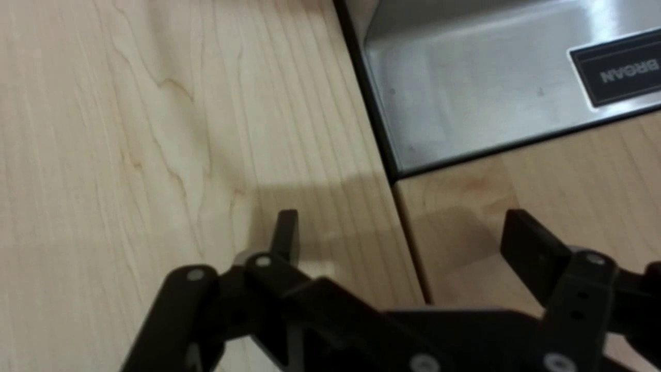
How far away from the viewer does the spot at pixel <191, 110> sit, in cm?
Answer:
18.0 centimeters
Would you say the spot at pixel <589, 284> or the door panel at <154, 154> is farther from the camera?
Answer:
the door panel at <154, 154>
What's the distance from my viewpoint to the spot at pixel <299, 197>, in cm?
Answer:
17.2 centimeters
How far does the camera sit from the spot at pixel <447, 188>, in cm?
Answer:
17.4 centimeters
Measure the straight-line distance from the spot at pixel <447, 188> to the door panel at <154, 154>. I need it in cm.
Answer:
13.6 centimeters
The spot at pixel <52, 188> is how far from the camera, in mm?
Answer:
172 millimeters
